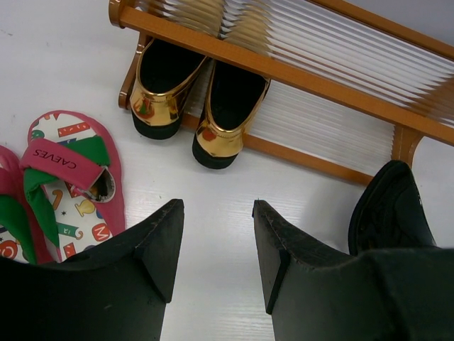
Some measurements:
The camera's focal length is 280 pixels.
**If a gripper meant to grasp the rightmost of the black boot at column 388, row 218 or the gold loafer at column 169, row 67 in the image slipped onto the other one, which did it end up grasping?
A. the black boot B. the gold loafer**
B. the gold loafer

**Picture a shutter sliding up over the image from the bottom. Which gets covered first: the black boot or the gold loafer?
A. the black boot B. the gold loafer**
A. the black boot

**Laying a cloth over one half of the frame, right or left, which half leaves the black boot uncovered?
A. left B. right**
A. left

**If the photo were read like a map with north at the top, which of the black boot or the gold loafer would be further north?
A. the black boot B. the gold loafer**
B. the gold loafer

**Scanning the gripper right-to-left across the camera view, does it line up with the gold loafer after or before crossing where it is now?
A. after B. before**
A. after

